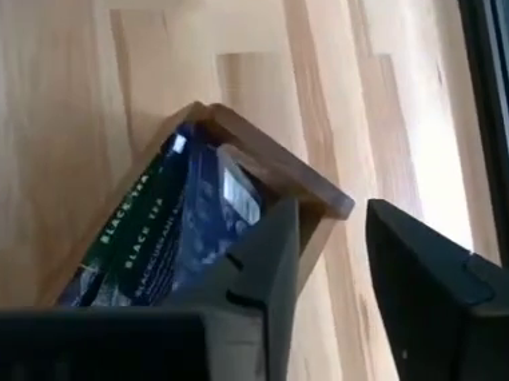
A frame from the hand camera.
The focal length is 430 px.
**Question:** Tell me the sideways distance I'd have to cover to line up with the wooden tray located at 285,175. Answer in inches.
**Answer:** Left: 0.6 inches

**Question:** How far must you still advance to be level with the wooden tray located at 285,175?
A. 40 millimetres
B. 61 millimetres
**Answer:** A.

